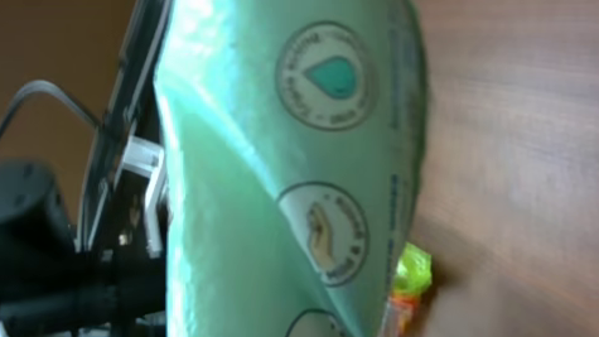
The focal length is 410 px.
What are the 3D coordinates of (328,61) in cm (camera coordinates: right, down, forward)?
(0.5, -2.0, 7.7)

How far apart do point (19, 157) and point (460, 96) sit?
84.0 cm

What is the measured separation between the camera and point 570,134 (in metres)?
0.340

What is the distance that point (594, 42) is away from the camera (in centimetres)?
34.4

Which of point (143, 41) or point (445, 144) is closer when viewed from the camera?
point (445, 144)

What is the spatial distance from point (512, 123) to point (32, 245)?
15.18 inches

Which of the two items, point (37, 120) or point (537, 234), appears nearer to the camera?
point (537, 234)

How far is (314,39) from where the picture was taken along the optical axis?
77mm

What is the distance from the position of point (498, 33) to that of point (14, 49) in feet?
2.689

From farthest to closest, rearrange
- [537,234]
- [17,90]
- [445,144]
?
[17,90] → [445,144] → [537,234]

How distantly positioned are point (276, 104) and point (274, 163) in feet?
0.036

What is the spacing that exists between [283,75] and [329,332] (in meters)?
0.047

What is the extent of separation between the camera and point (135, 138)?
45.5 cm

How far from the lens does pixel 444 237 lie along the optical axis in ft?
1.340

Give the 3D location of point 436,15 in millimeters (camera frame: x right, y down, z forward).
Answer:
(156, -174, 486)

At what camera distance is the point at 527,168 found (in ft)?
1.182

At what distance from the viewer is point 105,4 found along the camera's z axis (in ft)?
2.558

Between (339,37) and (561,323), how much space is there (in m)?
0.328

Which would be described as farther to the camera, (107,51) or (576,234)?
(107,51)

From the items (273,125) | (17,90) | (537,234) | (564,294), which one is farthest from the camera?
(17,90)

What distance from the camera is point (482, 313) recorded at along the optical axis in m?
0.361

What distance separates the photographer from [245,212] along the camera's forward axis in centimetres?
7.3

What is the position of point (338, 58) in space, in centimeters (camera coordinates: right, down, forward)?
(0.7, -2.0, 7.7)
